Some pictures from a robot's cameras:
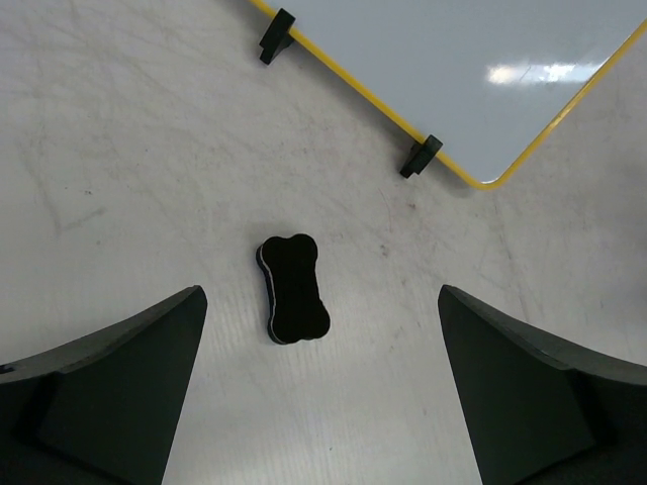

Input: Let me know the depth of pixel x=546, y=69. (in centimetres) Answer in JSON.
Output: {"answer_cm": 30.3}
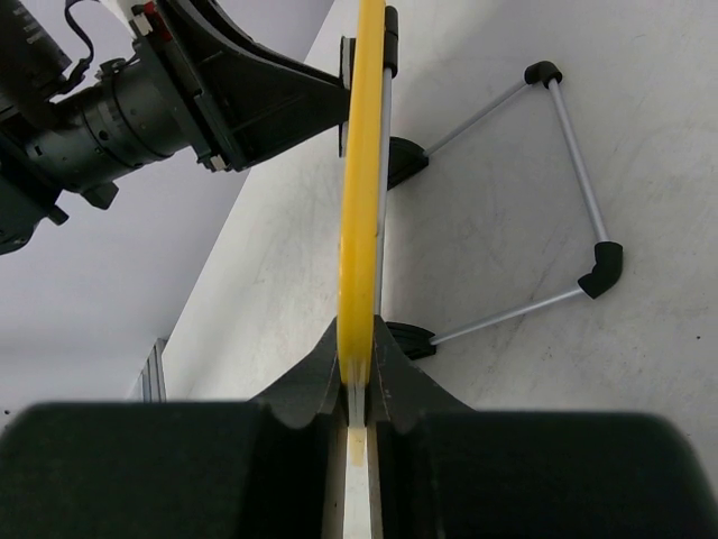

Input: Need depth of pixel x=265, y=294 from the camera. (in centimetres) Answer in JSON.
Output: {"answer_cm": 49.2}
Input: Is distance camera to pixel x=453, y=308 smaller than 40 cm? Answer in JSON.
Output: {"answer": true}
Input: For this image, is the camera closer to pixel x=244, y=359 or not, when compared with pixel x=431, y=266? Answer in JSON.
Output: {"answer": false}
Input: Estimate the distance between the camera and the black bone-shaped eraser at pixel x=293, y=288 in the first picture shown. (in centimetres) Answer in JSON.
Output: {"answer_cm": 26.3}
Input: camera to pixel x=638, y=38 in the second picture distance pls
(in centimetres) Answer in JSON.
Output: {"answer_cm": 22.9}
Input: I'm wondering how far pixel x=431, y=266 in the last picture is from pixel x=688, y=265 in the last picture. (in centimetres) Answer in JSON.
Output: {"answer_cm": 14.6}
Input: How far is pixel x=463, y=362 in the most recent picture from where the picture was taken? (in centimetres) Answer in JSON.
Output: {"answer_cm": 24.4}
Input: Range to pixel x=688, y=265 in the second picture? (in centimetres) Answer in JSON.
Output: {"answer_cm": 17.4}
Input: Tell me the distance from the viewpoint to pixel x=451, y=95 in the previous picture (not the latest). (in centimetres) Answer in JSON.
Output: {"answer_cm": 31.4}
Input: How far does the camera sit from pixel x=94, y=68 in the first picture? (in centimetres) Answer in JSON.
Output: {"answer_cm": 27.0}
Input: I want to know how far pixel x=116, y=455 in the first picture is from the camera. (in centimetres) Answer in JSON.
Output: {"answer_cm": 8.8}
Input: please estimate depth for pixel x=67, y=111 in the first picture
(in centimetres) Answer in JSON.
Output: {"answer_cm": 25.7}
